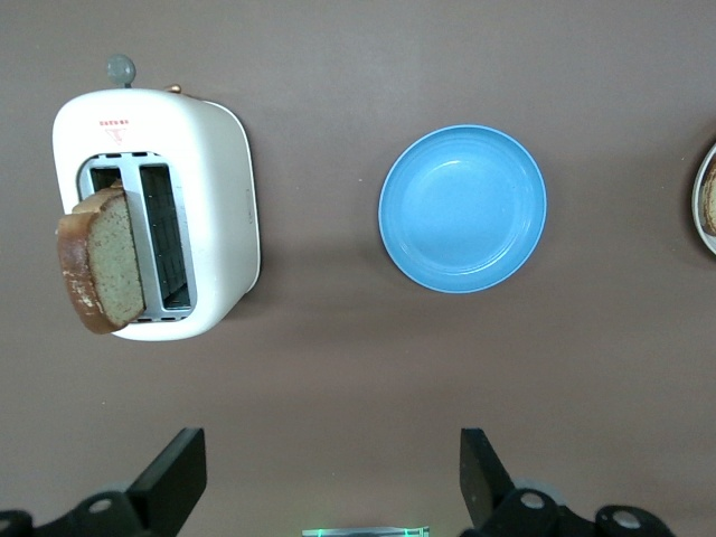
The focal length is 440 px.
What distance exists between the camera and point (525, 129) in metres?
0.506

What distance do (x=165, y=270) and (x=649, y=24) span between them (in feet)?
1.894

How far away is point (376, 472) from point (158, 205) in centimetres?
47.4

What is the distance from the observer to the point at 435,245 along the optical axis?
0.537 m

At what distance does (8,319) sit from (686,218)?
2.876 feet

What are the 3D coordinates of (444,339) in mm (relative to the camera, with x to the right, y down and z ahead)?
(110, 88, 576)

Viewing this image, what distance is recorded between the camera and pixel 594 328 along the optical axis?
574 mm

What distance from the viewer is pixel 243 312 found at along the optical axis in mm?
563

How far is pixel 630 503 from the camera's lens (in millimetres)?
650

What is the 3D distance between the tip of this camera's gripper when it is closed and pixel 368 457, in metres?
0.502

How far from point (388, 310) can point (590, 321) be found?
0.268 metres

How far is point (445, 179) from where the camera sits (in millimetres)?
516

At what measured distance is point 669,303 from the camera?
56.6 cm

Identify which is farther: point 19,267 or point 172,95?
point 19,267

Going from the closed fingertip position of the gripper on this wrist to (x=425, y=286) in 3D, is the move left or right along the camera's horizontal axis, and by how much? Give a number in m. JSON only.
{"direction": "right", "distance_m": 0.092}

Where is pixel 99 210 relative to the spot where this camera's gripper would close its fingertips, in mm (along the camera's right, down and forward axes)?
(-189, -110, 162)

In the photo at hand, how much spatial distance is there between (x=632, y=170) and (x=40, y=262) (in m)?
0.741

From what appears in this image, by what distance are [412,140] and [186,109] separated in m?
0.254

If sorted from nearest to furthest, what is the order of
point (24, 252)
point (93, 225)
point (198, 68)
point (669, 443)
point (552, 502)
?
1. point (552, 502)
2. point (93, 225)
3. point (198, 68)
4. point (24, 252)
5. point (669, 443)

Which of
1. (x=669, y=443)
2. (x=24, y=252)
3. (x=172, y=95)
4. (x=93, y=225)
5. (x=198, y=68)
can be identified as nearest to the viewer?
(x=93, y=225)

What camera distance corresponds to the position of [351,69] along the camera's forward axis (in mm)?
487

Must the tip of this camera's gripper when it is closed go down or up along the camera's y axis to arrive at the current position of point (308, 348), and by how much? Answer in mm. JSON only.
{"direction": "down", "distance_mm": 38}

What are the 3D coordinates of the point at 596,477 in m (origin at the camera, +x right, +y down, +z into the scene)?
(0.349, 0.302, 0.637)

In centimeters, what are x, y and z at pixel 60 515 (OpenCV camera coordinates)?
(-45.0, 36.2, 64.5)

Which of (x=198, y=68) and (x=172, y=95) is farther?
(x=198, y=68)

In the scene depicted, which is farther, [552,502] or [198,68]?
[198,68]

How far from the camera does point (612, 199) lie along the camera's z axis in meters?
0.529
